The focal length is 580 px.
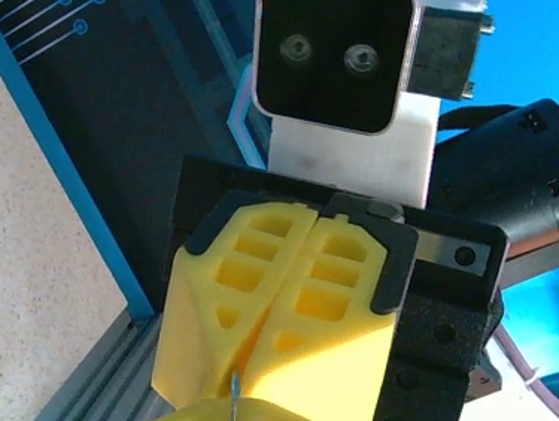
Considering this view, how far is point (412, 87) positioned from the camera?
0.166 metres

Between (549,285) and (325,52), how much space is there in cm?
62.0

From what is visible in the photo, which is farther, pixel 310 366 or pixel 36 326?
pixel 36 326

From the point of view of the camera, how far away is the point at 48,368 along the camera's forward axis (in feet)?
1.753

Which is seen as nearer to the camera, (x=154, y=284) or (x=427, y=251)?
(x=427, y=251)

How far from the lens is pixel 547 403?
0.362 m

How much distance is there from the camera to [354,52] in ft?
0.516

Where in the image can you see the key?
(234, 394)

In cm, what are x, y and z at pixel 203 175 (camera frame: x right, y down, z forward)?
(-2.4, -1.1, 18.0)

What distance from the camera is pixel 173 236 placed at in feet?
0.607

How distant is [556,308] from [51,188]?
0.600 meters

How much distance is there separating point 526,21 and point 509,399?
0.422 m

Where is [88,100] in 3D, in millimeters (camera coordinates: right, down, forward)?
(-235, -135, 697)

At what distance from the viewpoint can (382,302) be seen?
12.4 cm

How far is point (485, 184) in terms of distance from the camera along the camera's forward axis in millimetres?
233

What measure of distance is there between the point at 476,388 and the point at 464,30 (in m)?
0.211

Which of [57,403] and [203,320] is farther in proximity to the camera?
[57,403]

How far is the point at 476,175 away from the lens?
23.5cm
